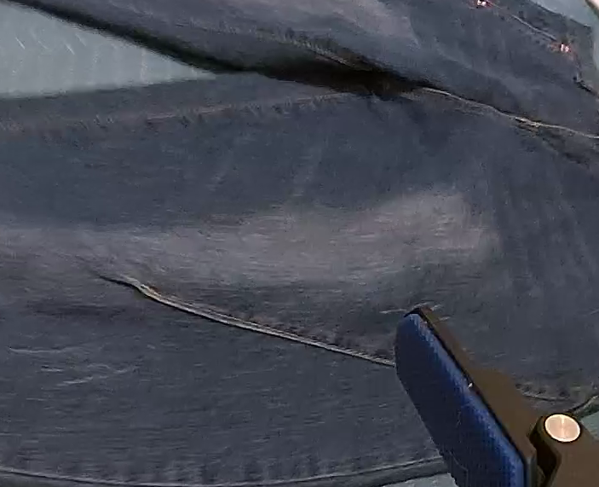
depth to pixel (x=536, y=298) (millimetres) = 315
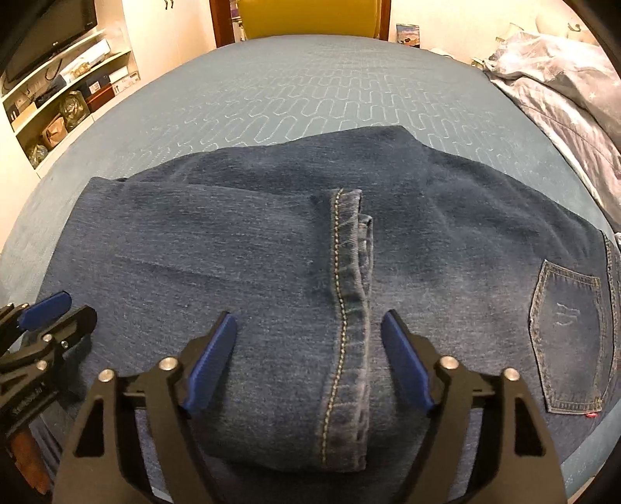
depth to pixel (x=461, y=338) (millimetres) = 95
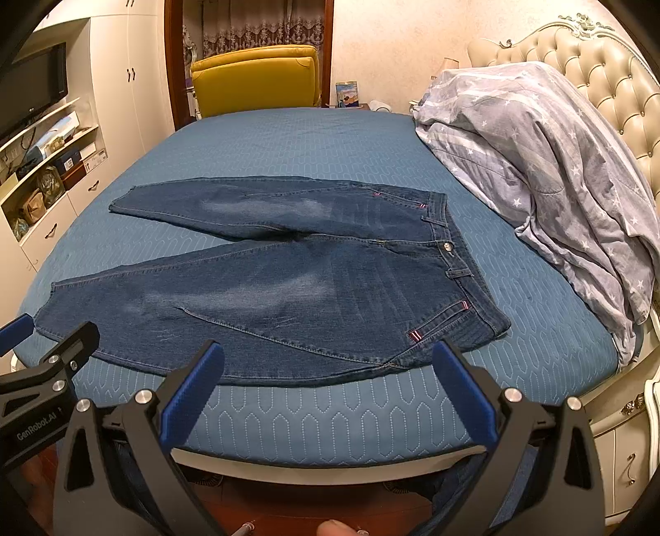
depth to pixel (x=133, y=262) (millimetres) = 400
